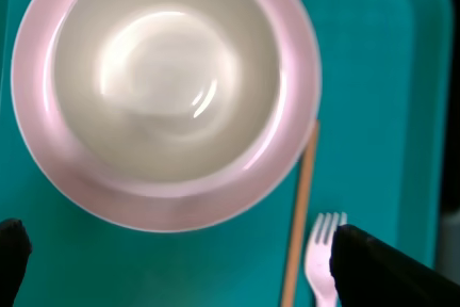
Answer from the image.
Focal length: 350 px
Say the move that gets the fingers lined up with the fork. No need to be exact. Right: 4 inches; down: 4 inches
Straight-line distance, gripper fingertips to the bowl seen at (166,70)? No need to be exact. Roughly 6 inches
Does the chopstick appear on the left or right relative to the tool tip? Right
